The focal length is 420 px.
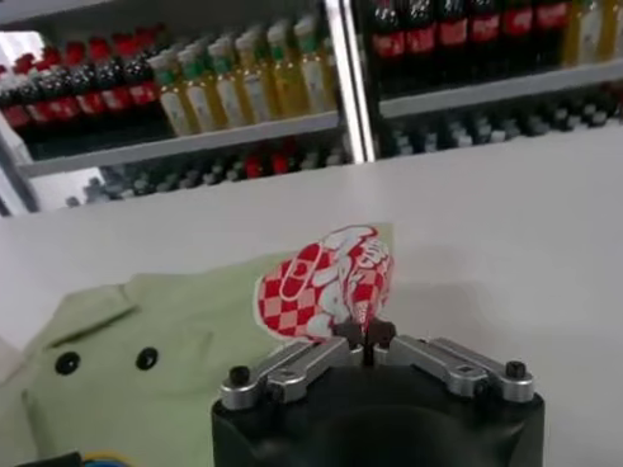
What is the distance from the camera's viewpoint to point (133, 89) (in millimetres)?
1080

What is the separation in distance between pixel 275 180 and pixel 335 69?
455 millimetres

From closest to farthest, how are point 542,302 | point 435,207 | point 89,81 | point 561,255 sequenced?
point 542,302 < point 561,255 < point 435,207 < point 89,81

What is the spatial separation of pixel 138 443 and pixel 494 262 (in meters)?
0.265

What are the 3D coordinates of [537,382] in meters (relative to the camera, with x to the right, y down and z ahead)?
(0.122, 0.080, 0.214)

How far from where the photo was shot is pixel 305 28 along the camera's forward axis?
3.171ft

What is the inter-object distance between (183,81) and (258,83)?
19.4 cm

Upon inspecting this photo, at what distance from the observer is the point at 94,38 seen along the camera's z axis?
1.146 meters

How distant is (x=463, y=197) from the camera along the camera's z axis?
39.7cm

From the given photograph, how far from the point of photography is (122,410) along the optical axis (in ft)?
0.908

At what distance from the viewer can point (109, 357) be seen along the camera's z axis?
325 mm

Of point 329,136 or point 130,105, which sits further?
point 329,136

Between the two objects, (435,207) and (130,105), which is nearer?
(435,207)

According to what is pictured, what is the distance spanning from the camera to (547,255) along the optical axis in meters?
0.299

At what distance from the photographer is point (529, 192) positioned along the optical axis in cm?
37.8

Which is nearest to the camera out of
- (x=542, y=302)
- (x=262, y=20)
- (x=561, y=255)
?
(x=542, y=302)

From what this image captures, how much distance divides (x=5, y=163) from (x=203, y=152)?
116.6 centimetres

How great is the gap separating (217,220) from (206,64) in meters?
0.741

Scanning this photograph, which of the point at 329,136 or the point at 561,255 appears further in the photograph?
the point at 329,136

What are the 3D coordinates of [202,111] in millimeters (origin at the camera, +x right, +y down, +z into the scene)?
(-268, -304, 1081)

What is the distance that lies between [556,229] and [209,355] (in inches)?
11.17

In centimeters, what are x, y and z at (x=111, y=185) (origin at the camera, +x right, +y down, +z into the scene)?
(-58.7, -14.0, 130.3)

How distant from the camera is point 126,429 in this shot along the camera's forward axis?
0.264m
